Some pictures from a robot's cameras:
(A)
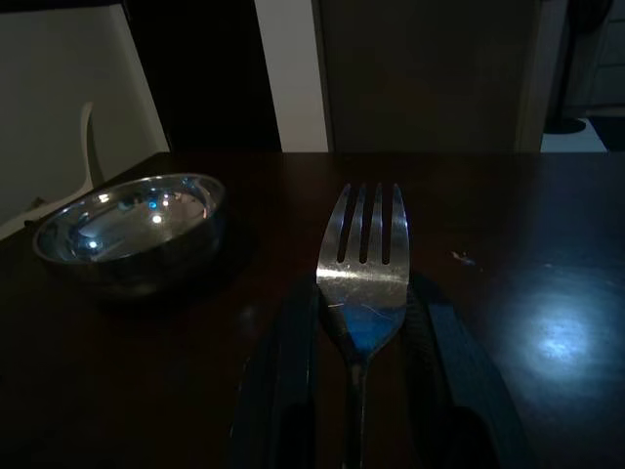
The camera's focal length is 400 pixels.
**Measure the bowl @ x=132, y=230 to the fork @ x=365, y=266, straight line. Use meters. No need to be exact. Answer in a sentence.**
As the crow flies, the bowl @ x=132, y=230 to the fork @ x=365, y=266 is 0.34 m.

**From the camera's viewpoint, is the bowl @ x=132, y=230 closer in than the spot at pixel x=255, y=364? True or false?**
false

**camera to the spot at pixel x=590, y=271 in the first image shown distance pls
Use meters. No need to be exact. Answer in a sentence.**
The spot at pixel x=590, y=271 in the first image shown is at a depth of 0.31 m.

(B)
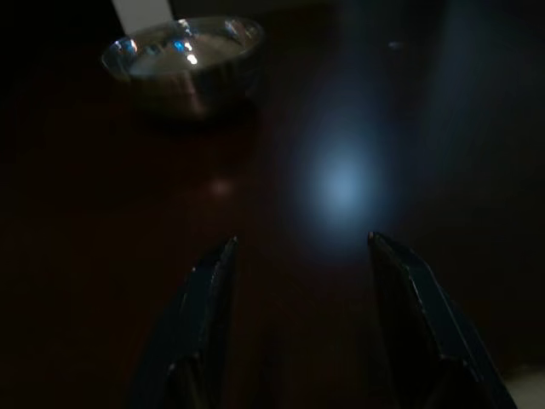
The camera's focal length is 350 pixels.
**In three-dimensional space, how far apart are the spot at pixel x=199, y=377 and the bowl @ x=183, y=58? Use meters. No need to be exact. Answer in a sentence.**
distance from the spot at pixel x=199, y=377 to the bowl @ x=183, y=58 is roughly 0.37 m

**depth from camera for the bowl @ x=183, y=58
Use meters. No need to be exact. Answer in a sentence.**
The camera is separated from the bowl @ x=183, y=58 by 0.37 m.

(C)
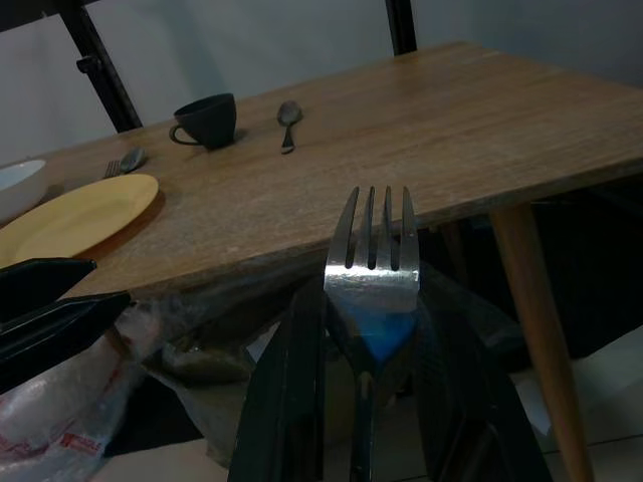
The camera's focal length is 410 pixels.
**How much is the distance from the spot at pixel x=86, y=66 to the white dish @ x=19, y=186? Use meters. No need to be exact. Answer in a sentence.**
Between the spot at pixel x=86, y=66 and the white dish @ x=19, y=186, the distance is 0.68 m.

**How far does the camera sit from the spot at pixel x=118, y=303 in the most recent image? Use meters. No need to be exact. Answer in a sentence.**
The scene depth at the spot at pixel x=118, y=303 in the most recent image is 0.19 m.

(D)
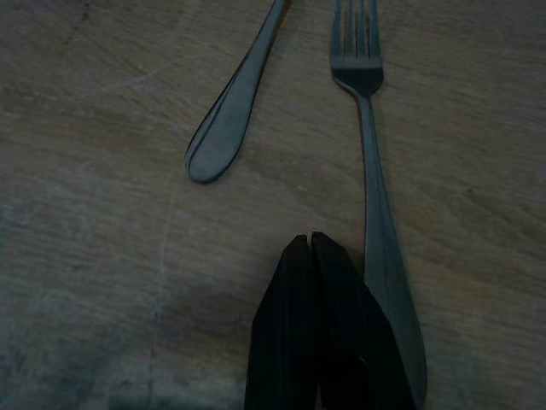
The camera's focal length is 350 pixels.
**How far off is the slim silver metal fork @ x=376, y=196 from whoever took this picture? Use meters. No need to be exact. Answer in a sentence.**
The slim silver metal fork @ x=376, y=196 lies at roughly 0.12 m from the camera.

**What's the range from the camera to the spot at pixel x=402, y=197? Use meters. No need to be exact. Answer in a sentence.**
Judging by eye, the spot at pixel x=402, y=197 is 0.12 m from the camera.

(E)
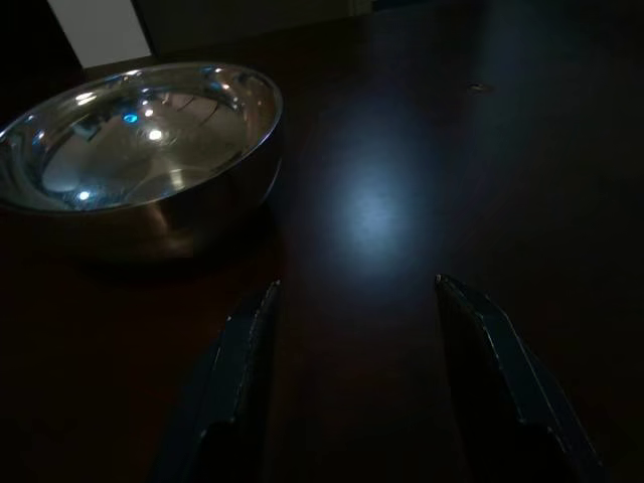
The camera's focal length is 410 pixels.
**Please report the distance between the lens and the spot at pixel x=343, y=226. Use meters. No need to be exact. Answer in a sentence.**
The range from the camera to the spot at pixel x=343, y=226 is 0.24 m.

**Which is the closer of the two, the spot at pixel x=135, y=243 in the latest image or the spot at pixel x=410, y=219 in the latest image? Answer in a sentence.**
Of the spot at pixel x=135, y=243 in the latest image and the spot at pixel x=410, y=219 in the latest image, the shallower in depth is the spot at pixel x=135, y=243 in the latest image.

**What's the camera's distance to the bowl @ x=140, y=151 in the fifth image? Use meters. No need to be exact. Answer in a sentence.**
From where the picture was taken, the bowl @ x=140, y=151 in the fifth image is about 0.27 m away.

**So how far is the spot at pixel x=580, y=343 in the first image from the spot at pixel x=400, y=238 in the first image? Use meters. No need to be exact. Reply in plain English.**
Straight-line distance, the spot at pixel x=580, y=343 in the first image to the spot at pixel x=400, y=238 in the first image: 0.21 m.

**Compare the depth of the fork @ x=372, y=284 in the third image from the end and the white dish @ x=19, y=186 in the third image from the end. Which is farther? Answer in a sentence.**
Depth comparison of the fork @ x=372, y=284 in the third image from the end and the white dish @ x=19, y=186 in the third image from the end: the farther is the white dish.

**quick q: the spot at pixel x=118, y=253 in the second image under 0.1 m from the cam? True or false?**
false

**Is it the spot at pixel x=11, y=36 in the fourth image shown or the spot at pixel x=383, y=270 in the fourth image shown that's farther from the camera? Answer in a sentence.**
Out of the spot at pixel x=11, y=36 in the fourth image shown and the spot at pixel x=383, y=270 in the fourth image shown, the one further from the camera is the spot at pixel x=11, y=36 in the fourth image shown.

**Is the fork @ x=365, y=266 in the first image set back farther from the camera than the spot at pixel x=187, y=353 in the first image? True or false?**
false

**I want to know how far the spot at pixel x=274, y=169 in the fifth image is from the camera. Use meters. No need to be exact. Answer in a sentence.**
The camera sees the spot at pixel x=274, y=169 in the fifth image at a depth of 0.22 m.

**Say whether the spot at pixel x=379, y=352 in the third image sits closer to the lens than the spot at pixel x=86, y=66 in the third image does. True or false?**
true

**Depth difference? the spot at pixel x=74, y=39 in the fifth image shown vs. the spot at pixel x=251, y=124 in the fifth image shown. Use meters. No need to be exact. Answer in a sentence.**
The extra depth of the spot at pixel x=74, y=39 in the fifth image shown over the spot at pixel x=251, y=124 in the fifth image shown is 0.59 m.

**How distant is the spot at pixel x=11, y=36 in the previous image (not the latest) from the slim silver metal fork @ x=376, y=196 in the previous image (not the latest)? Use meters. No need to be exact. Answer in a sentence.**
Going straight from the slim silver metal fork @ x=376, y=196 in the previous image (not the latest) to the spot at pixel x=11, y=36 in the previous image (not the latest) covers 0.16 m.

